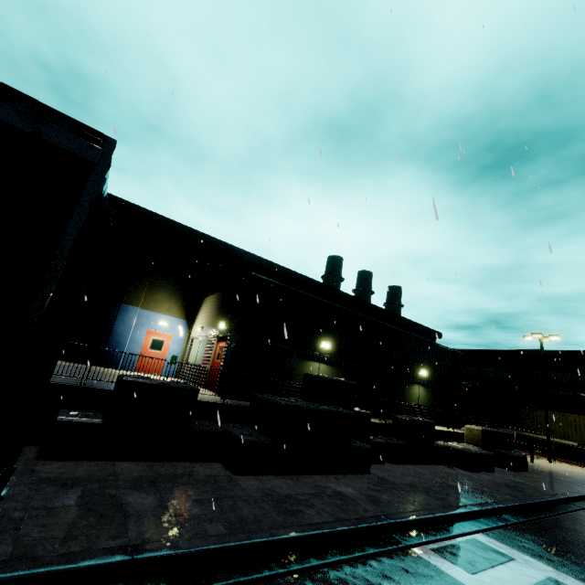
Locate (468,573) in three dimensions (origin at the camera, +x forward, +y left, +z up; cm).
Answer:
(526, -317, -506)

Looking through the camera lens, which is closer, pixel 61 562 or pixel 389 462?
pixel 61 562

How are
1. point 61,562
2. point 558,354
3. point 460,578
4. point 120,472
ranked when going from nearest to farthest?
1. point 61,562
2. point 460,578
3. point 120,472
4. point 558,354

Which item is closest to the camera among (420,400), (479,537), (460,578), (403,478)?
(460,578)

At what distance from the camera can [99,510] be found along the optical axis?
4.60 m

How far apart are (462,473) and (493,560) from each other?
7.58 metres

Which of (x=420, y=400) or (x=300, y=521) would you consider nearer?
(x=300, y=521)

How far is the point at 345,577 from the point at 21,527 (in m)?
4.62

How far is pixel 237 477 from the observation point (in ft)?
23.4

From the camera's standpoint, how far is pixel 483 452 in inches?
554

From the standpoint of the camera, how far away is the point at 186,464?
7.38 m

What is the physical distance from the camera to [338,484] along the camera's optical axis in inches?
315

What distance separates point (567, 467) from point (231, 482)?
2750 centimetres

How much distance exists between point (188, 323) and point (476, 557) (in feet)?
54.6

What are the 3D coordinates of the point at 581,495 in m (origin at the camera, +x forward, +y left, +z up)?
(12.48, -12.34, -8.68)

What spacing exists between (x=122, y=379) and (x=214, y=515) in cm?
383

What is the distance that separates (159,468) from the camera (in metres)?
6.80

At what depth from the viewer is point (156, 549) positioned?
3879mm

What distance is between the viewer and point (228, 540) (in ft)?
14.4

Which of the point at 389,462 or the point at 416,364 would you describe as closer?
the point at 389,462

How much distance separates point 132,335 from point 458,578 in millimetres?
16914

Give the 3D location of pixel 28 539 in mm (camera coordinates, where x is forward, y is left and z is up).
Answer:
(3662, 3302, -3096)

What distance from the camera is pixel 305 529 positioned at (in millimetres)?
5145
